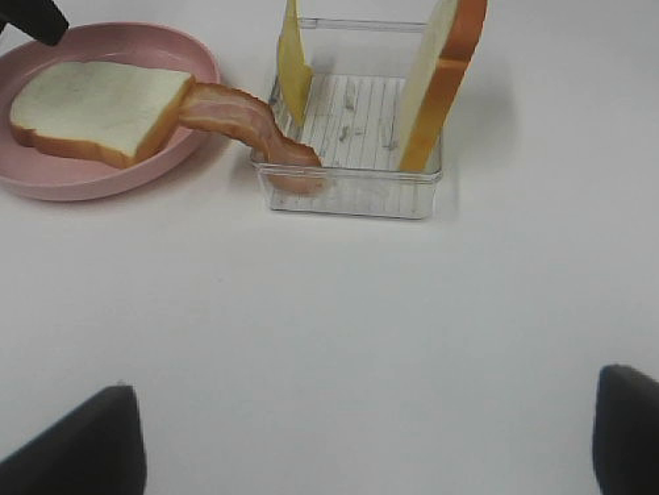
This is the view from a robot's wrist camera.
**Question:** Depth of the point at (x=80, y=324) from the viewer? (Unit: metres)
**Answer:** I'd say 0.421 m.

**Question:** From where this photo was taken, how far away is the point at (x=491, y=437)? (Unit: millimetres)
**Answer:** Approximately 355 mm.

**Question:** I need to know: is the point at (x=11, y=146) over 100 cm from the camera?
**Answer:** no

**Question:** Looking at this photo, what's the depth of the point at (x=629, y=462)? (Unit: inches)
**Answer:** About 4.1 in.

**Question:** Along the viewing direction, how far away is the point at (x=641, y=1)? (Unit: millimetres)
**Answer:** Approximately 630 mm.

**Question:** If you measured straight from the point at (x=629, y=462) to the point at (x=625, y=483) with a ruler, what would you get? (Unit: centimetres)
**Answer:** ~0.4 cm

